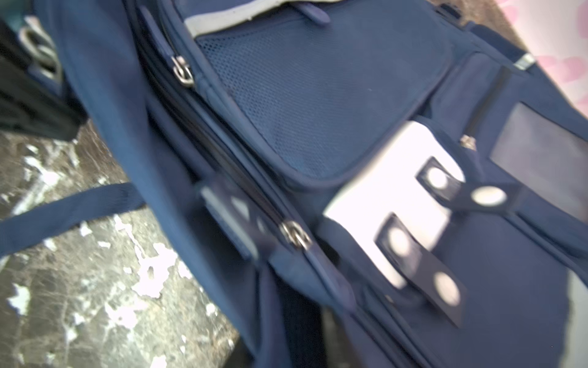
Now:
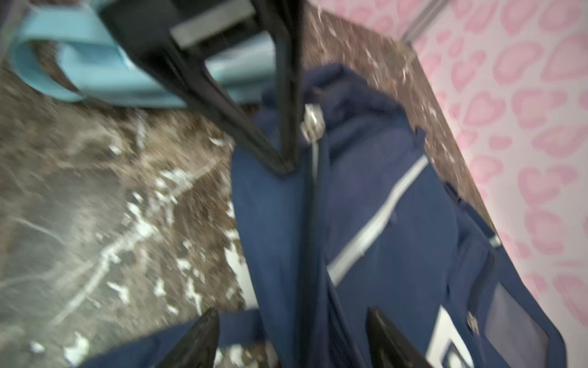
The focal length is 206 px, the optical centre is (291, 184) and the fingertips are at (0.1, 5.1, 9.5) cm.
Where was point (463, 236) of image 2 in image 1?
[460, 55]
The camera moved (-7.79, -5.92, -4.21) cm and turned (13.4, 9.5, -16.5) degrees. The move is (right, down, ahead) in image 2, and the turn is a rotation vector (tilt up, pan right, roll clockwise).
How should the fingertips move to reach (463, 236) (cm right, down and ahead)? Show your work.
Match in image 1: (460, 55)
Lens distortion: small, but non-square pixels can throw off triangulation
Estimated depth: about 25.7 cm
Right of the camera: about 21.5 cm
Down from the camera: about 6.0 cm
From the fingertips = (right, down, depth) - fingertips = (21.5, 6.0, 25.7) - (0.1, 5.1, 9.5) = (21.4, 0.9, 16.2) cm
Is that point where the fingertips would close? no
